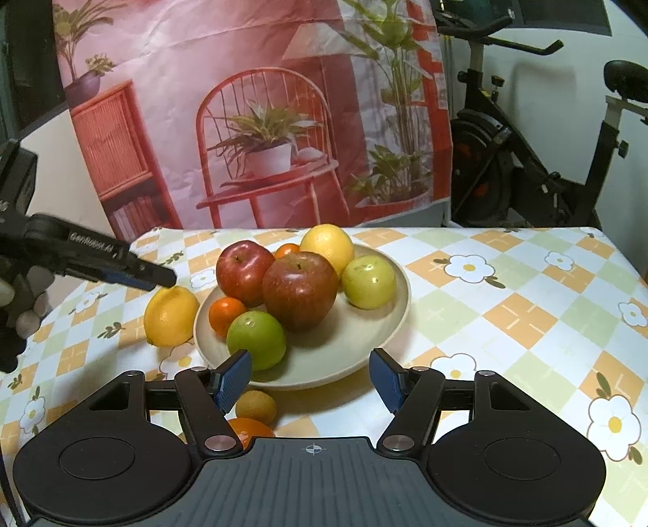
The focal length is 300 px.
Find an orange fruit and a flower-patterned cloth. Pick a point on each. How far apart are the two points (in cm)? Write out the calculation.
Orange fruit: at (226, 310), depth: about 25.8 cm
Flower-patterned cloth: at (550, 310), depth: about 21.2 cm
Difference in the image plane: about 29.3 cm
Depth difference = 25.8 - 21.2 = 4.6 cm
Straight-line distance = sqrt(difference in the image plane^2 + depth difference^2) = sqrt(29.3^2 + 4.6^2) = 29.7 cm
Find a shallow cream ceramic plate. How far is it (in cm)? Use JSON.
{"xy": [320, 355], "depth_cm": 23.5}
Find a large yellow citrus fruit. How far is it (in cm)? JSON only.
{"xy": [172, 310], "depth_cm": 25.7}
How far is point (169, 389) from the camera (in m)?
0.084
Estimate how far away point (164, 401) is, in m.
0.082
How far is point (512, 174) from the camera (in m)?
0.906
